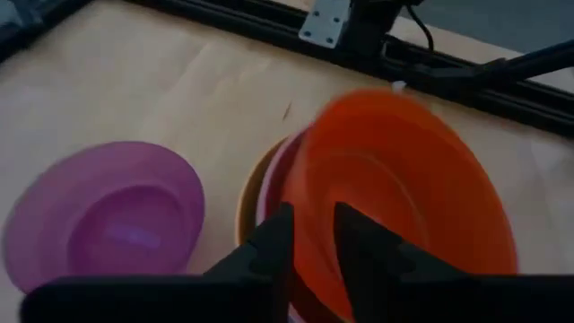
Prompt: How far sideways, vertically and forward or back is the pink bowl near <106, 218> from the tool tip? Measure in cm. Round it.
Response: Left 16 centimeters / down 7 centimeters / forward 11 centimeters.

